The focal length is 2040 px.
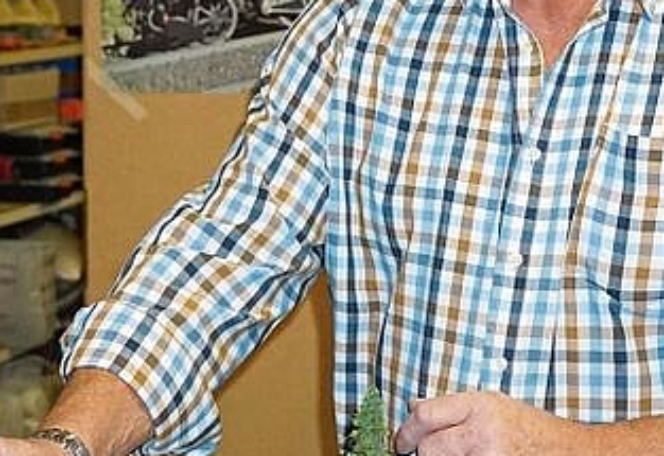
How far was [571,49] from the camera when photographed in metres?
2.05

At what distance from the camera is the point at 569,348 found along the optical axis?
203cm

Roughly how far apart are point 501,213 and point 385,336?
20 centimetres

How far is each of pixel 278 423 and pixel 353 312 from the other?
1087 millimetres

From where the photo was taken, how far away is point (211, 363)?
2.06 metres

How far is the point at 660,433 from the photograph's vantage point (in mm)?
1851

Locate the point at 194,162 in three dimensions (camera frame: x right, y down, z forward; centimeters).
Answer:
(-22, -11, 327)

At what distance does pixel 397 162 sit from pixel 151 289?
0.96 feet

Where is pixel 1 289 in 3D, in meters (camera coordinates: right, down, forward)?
(-0.87, 0.16, 5.32)

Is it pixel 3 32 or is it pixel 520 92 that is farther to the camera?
pixel 3 32

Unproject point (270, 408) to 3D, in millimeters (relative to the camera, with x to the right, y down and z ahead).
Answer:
(-98, 286, 3259)

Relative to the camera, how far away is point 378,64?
2.17 meters

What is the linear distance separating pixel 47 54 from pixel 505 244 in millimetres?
3619

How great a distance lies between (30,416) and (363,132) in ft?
10.7

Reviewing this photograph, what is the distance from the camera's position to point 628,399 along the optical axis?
203cm

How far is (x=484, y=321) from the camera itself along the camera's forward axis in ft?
6.78

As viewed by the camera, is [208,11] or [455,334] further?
[208,11]

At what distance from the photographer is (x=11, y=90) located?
206 inches

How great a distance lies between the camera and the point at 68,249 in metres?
5.63

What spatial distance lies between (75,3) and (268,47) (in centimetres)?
275

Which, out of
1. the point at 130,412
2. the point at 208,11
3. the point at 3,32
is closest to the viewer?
the point at 130,412

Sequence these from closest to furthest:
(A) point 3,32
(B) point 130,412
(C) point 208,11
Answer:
1. (B) point 130,412
2. (C) point 208,11
3. (A) point 3,32

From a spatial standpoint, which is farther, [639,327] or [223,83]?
[223,83]
